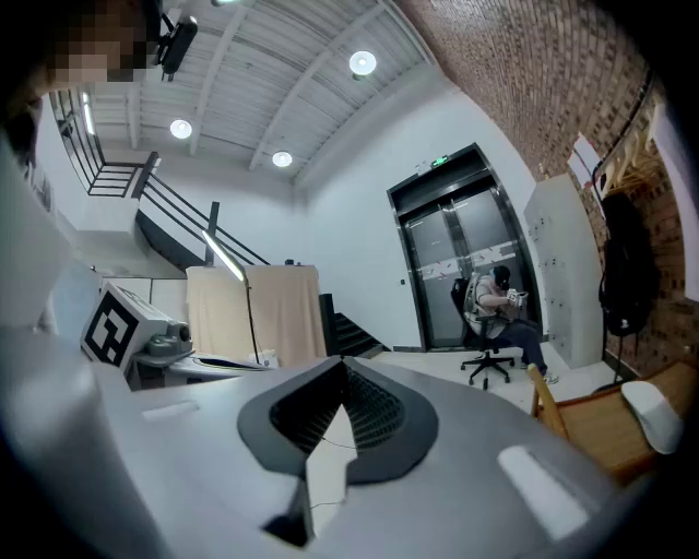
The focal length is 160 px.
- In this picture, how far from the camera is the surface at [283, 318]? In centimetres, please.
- around 223 centimetres
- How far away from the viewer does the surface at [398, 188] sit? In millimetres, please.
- around 2887 millimetres
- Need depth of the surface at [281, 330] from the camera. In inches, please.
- around 86 inches
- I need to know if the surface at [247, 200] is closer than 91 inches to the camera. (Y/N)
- N
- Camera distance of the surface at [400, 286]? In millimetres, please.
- around 2942 millimetres
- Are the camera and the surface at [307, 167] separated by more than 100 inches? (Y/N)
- Y
